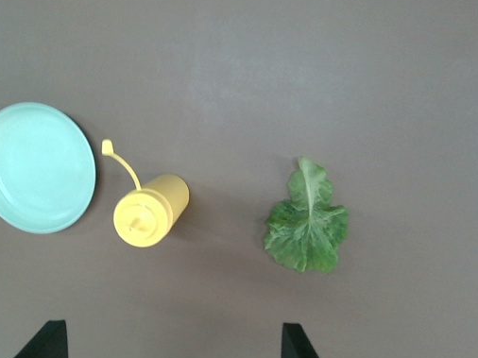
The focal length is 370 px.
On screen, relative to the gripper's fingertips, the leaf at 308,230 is higher.
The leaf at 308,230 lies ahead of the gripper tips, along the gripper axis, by 36.0 centimetres.
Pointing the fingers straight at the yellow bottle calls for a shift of 4.7 centimetres to the left and 1.7 centimetres up.
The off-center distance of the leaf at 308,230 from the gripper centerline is 16.6 centimetres to the right.
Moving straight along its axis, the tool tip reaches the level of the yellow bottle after 23.2 centimetres.
